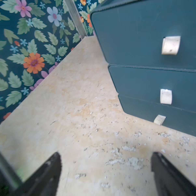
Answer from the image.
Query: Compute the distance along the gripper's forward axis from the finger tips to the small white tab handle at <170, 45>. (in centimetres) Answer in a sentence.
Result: For the fingertips to be even with the small white tab handle at <170, 45>, the arm must advance 5.2 cm.
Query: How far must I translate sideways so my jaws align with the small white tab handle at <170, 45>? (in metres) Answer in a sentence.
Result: The side offset from the fingertips to the small white tab handle at <170, 45> works out to 0.063 m right.
